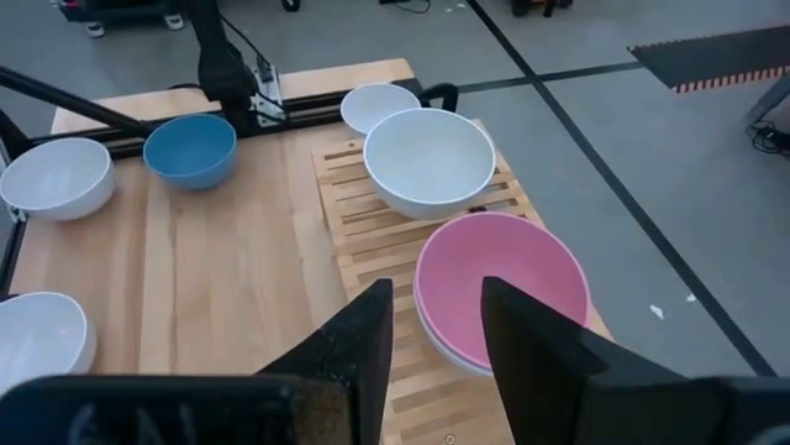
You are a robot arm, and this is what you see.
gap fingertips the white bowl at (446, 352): 23.4cm
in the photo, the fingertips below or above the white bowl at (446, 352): above
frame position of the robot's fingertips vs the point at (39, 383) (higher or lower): higher
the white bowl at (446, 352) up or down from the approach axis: down
